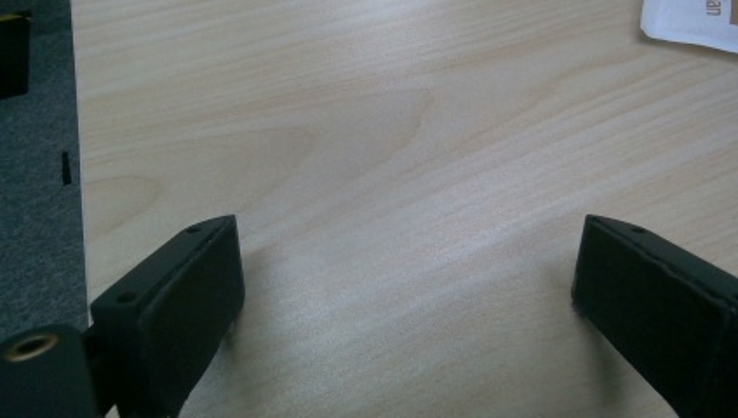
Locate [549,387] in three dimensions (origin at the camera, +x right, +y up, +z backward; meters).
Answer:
(0.044, -0.044, -0.093)

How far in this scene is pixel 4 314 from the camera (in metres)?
0.663

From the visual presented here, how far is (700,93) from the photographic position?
0.130m

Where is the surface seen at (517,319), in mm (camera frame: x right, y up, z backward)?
(39, -29, -98)

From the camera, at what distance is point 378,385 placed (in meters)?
0.093

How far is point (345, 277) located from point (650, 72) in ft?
0.426

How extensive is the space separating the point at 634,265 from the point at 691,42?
11.8cm

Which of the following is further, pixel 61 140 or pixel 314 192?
pixel 61 140

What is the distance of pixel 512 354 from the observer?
0.314ft

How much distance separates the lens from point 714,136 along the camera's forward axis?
0.122 metres

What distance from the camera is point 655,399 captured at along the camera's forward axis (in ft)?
0.270

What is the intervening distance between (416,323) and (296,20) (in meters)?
0.121

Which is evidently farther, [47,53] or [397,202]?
[47,53]

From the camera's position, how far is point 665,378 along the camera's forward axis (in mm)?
66

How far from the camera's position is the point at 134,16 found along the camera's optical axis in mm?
147

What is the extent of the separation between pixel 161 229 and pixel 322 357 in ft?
0.199

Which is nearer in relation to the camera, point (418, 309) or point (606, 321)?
point (606, 321)
